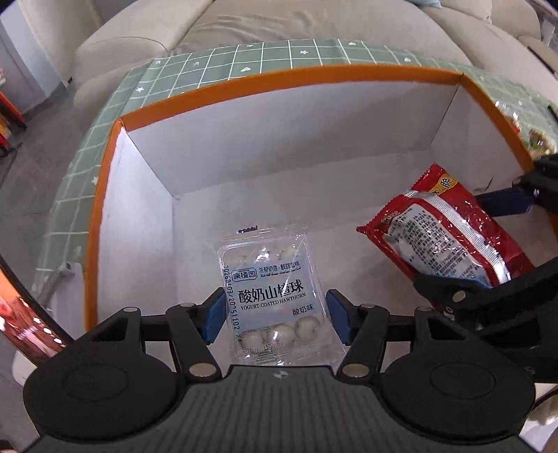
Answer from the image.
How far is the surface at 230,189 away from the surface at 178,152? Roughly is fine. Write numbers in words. sixty-four millimetres
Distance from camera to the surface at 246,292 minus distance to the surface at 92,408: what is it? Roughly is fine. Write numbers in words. one hundred four millimetres
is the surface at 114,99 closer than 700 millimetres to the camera yes
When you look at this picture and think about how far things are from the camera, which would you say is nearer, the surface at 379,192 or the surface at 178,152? the surface at 178,152
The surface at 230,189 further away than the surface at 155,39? no
